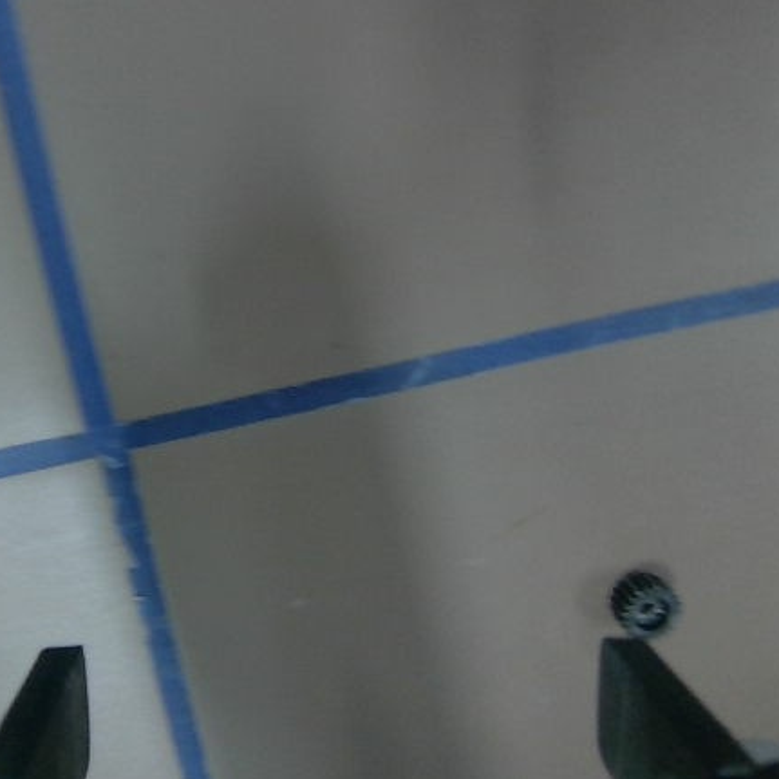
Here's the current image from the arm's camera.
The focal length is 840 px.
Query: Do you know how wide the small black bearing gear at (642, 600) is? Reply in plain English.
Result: The span of the small black bearing gear at (642, 600) from edge to edge is 25 mm.
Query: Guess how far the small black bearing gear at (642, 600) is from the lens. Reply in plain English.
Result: The estimated depth of the small black bearing gear at (642, 600) from the camera is 294 mm.
